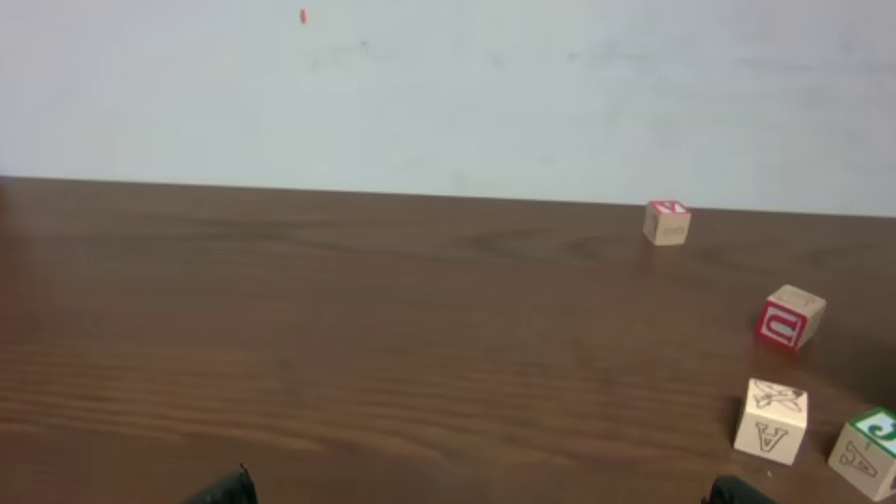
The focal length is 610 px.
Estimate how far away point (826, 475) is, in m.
0.313
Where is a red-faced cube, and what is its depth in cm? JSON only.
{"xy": [794, 309], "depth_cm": 39.0}
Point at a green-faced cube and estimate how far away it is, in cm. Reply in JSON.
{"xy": [880, 450], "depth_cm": 29.1}
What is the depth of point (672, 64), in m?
0.529
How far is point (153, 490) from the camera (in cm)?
29.7
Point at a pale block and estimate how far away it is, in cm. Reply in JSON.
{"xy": [772, 423], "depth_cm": 30.9}
